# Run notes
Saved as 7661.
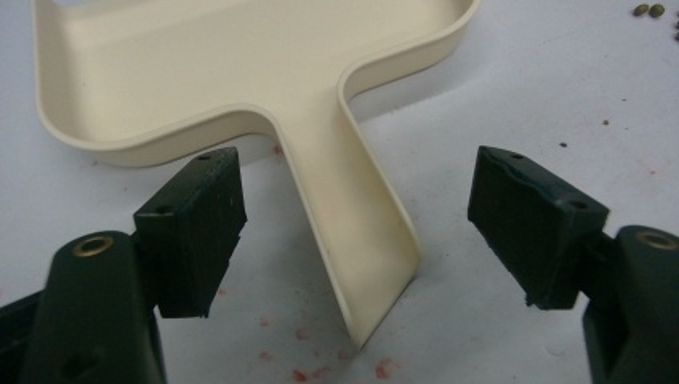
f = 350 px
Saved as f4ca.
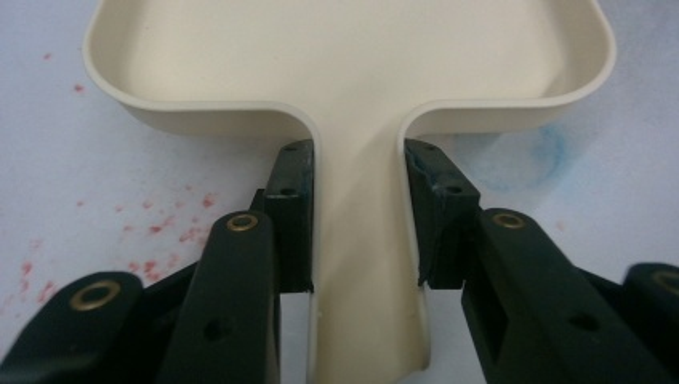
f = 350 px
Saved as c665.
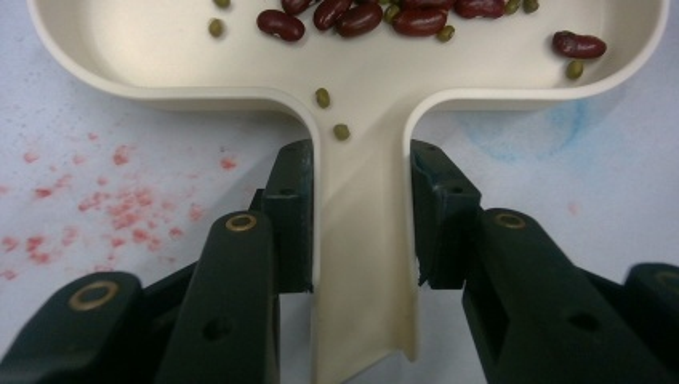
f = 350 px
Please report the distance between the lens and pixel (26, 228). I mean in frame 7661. 12.5 cm from the camera.
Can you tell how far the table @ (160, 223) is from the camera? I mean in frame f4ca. The camera is 14.5 cm from the table @ (160, 223).
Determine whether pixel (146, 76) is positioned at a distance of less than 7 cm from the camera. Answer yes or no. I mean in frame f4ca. no
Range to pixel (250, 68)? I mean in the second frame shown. Pixel (250, 68) sits about 12.0 cm away.
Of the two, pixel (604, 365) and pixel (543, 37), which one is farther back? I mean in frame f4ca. I'd go with pixel (543, 37).
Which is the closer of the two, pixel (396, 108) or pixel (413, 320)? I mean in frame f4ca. Pixel (413, 320) is closer to the camera.
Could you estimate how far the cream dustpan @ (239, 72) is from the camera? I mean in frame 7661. 14.8 cm.
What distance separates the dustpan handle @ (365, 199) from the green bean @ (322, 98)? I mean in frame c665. Roughly 3.2 cm in a straight line.
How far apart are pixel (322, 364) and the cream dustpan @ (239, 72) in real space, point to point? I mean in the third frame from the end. About 11.8 cm apart.
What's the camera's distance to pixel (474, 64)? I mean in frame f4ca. It's 12.1 cm away.
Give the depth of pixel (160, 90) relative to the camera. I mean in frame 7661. Pixel (160, 90) sits about 14.7 cm away.
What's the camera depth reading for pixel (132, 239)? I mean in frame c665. About 10.4 cm.
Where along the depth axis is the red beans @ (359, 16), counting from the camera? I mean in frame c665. Approximately 10.0 cm.
